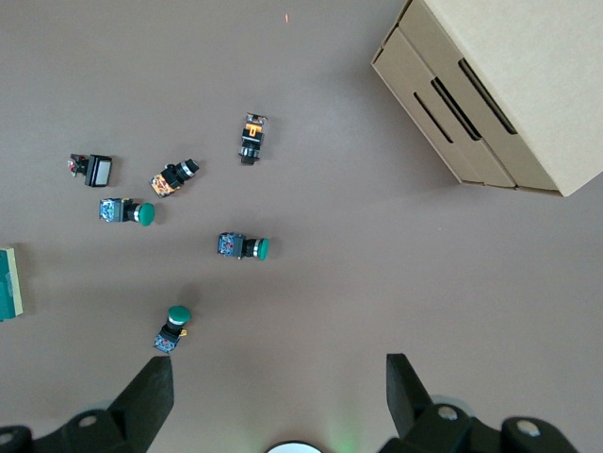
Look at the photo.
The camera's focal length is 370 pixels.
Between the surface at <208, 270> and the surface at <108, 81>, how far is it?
Roughly 13 inches
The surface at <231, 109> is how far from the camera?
Roughly 23 inches
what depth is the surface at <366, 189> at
Roughly 23 inches
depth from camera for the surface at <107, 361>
Roughly 26 inches
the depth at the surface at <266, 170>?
Roughly 23 inches
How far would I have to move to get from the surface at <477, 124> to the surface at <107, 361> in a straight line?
Roughly 28 inches
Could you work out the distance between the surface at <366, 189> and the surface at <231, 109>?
Roughly 10 inches
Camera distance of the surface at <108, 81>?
Roughly 23 inches
